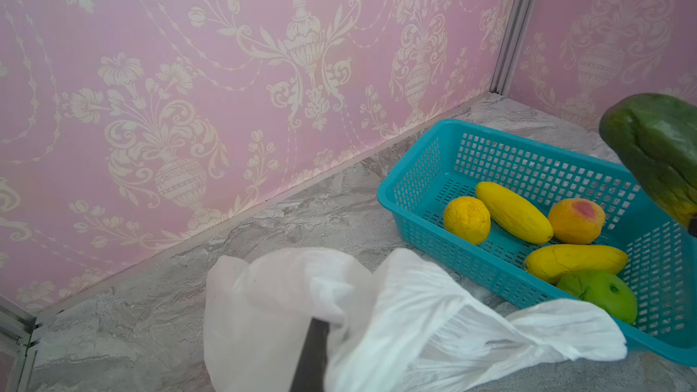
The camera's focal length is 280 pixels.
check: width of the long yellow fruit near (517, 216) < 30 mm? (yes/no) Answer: No
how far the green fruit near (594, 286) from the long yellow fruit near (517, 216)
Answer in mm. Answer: 134 mm
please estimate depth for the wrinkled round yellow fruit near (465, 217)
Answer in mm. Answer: 450 mm
